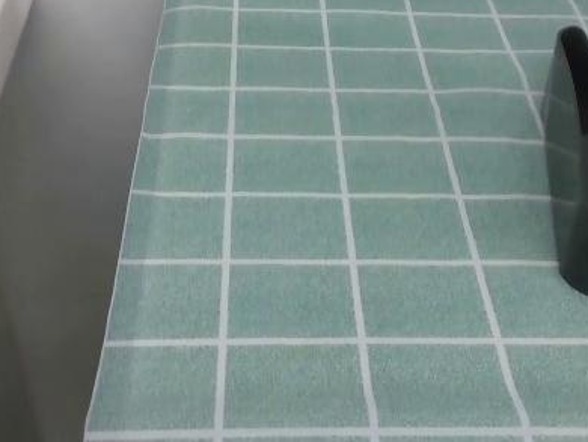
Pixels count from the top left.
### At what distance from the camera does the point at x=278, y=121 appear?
About 17.2 inches

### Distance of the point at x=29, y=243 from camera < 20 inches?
No

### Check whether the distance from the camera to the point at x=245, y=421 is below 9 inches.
No

